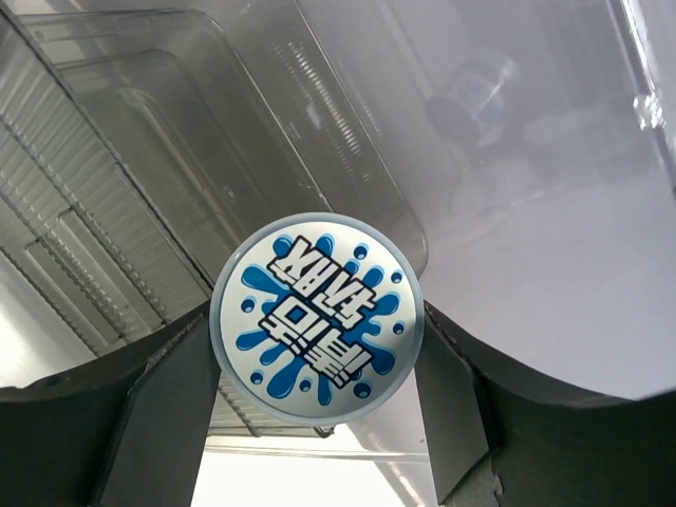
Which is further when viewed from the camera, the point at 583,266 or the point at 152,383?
the point at 583,266

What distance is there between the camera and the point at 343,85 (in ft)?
0.956

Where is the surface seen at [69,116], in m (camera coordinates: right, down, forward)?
(-0.105, -0.056, 0.159)

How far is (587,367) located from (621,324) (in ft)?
0.161

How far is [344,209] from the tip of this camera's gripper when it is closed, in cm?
19.5

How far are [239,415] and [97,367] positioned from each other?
0.144 metres

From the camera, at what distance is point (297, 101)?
30.4cm

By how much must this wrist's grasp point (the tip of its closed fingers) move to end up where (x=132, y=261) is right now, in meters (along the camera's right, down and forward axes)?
(-0.087, -0.016, 0.037)

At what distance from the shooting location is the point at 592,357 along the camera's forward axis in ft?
1.021

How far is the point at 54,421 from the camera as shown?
0.054 metres

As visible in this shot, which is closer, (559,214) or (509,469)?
(509,469)

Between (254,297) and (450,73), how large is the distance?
0.208 meters

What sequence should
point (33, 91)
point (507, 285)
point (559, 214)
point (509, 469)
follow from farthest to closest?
point (507, 285)
point (559, 214)
point (33, 91)
point (509, 469)

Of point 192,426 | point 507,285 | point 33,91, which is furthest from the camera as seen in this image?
point 507,285

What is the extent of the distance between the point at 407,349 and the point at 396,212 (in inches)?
8.51

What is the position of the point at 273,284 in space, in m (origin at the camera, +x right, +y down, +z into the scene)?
(-0.019, 0.007, 0.121)

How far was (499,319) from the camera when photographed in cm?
33.2

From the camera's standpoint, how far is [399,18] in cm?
25.2

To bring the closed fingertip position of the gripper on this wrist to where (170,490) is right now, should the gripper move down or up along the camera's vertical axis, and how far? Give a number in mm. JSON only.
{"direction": "down", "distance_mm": 36}

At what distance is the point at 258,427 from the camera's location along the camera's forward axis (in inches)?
8.32

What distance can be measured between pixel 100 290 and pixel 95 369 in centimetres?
15.2

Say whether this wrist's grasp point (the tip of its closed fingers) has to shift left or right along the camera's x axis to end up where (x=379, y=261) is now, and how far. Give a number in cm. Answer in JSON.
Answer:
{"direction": "right", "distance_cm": 1.8}

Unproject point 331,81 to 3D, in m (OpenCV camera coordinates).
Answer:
(-0.005, -0.126, 0.292)

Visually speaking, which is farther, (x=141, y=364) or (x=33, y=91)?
(x=33, y=91)

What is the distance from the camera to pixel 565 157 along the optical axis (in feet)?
0.817

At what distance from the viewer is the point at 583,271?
279 millimetres

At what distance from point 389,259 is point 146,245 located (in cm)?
11.1
